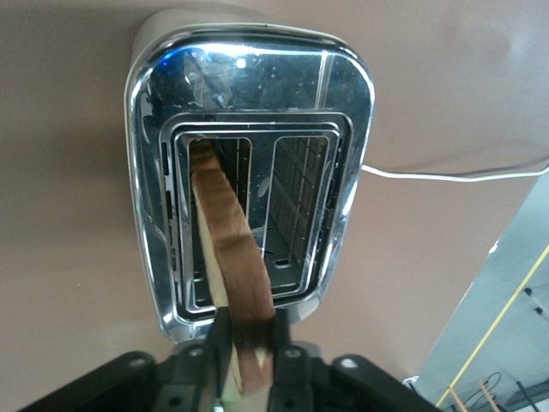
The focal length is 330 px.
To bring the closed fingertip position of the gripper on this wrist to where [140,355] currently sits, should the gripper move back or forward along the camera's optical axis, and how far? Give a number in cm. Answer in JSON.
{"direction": "back", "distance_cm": 5.0}

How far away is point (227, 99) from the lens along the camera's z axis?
0.182 meters

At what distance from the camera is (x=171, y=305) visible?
24.9cm

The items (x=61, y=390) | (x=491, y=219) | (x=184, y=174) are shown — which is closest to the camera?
(x=61, y=390)

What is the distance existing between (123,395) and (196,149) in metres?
0.145

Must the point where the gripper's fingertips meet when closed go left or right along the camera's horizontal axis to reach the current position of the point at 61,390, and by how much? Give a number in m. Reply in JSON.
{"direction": "left", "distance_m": 0.053}

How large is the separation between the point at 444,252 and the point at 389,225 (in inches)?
7.13

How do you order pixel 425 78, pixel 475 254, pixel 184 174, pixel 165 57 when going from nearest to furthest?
pixel 165 57, pixel 184 174, pixel 425 78, pixel 475 254

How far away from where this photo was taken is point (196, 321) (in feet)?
0.870

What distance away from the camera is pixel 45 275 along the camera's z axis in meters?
0.401

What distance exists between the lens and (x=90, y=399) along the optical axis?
0.094 m

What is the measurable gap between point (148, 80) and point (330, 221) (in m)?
0.160

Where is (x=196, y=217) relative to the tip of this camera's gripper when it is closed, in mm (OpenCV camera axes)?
(-45, -53, 65)

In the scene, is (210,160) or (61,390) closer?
(61,390)

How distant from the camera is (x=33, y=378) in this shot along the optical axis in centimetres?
47.8

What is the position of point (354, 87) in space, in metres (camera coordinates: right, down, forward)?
(0.047, -0.073, 0.201)

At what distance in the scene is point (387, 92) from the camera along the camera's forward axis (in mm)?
422

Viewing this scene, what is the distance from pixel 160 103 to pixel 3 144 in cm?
24.6

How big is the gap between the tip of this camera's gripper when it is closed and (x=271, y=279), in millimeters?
131

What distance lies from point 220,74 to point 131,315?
0.420 m

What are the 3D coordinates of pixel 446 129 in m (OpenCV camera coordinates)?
(0.251, -0.115, 0.487)

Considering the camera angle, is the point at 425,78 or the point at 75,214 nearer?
the point at 75,214

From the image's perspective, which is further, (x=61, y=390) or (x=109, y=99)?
(x=109, y=99)

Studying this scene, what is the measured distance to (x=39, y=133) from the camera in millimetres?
321

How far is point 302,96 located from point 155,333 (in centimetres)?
45.9

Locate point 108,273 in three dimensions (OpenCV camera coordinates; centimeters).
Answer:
(-21.9, 8.6, 42.9)

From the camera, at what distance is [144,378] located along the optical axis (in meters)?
0.105
